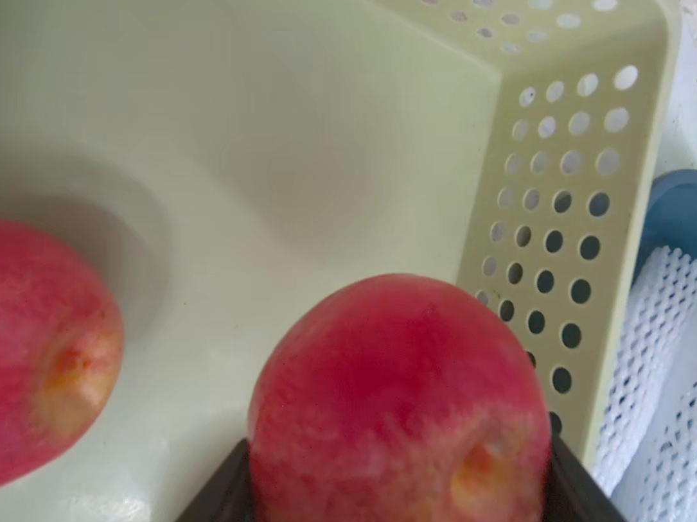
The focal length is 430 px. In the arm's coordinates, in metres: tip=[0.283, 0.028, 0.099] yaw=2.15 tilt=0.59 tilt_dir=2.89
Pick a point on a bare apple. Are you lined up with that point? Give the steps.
Bare apple: at (399, 380)
Where the gripper would land: (403, 462)
Error right in the image ≈ -0.010 m
Error up in the image ≈ 0.027 m
Image right, in the arm's axes = (cos(yaw), sin(yaw)) = (cos(2.15), sin(2.15)) = (-0.547, 0.837)
Image up, in the arm's axes = (-sin(yaw), cos(yaw)) = (-0.837, -0.547)
Move = error right × image right + error up × image up = -0.010 × (-0.547, 0.837) + 0.027 × (-0.837, -0.547) = (-0.017, -0.023) m
New position = tip + move = (0.283, 0.028) + (-0.017, -0.023) = (0.266, 0.005) m
Length of the move = √((-0.017)² + (-0.023)²) = 0.029 m
Lined up (within 0.02 m)? 0.029 ≥ 0.02, so no
